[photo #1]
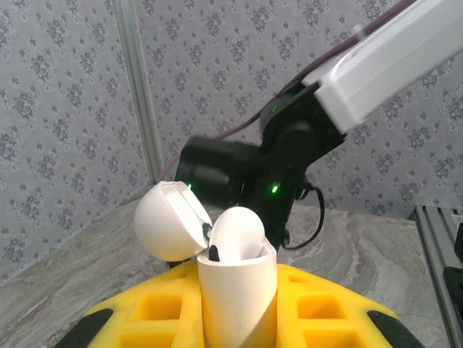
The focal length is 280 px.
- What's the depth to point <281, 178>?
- 10 inches
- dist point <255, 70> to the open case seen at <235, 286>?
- 28 inches
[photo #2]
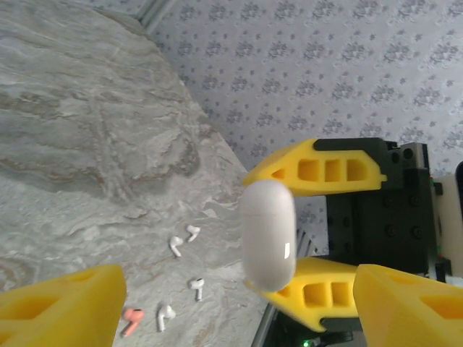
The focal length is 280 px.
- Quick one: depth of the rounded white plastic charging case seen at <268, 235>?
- 4 inches
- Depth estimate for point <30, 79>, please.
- 16 inches
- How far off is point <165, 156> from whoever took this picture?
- 21 inches
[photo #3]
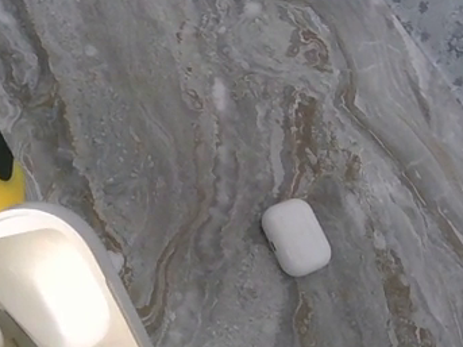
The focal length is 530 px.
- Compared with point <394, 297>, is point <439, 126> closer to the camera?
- no
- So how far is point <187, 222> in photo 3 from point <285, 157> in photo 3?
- 4 inches
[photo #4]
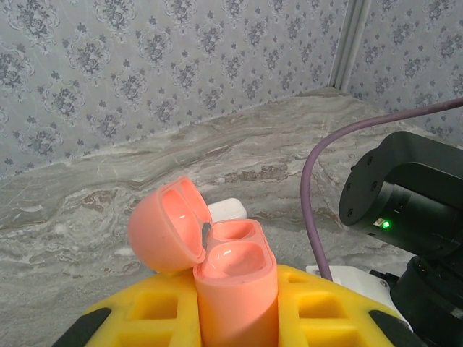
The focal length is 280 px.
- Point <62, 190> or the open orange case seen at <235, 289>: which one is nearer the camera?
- the open orange case seen at <235, 289>
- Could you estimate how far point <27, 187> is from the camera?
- 18 inches
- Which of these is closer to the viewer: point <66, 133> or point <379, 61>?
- point <66, 133>
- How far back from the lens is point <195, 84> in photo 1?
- 31 inches
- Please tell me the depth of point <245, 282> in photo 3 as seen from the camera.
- 16 inches
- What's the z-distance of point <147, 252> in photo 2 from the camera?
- 16 inches
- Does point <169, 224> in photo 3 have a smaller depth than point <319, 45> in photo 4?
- yes
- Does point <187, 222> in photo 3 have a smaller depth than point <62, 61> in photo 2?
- yes
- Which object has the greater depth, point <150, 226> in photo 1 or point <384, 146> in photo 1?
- point <384, 146> in photo 1
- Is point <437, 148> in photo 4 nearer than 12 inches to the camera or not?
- yes
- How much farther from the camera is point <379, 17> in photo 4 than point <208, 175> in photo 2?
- 4 inches
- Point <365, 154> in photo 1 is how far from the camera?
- 27 inches
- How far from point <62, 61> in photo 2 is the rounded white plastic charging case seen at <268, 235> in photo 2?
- 20 inches
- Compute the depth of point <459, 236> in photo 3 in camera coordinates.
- 20 inches
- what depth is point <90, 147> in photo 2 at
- 17 inches
